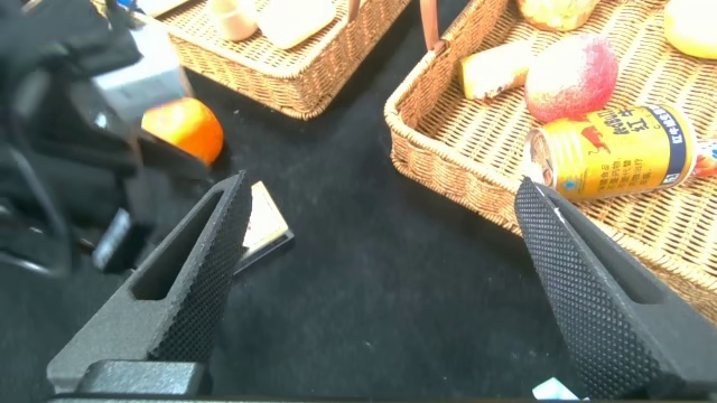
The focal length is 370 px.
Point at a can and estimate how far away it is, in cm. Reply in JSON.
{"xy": [608, 152], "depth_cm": 24.8}
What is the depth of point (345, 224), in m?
0.333
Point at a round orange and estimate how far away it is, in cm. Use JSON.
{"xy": [183, 122], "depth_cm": 33.7}
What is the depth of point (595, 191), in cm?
25.9
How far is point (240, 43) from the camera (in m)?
0.461
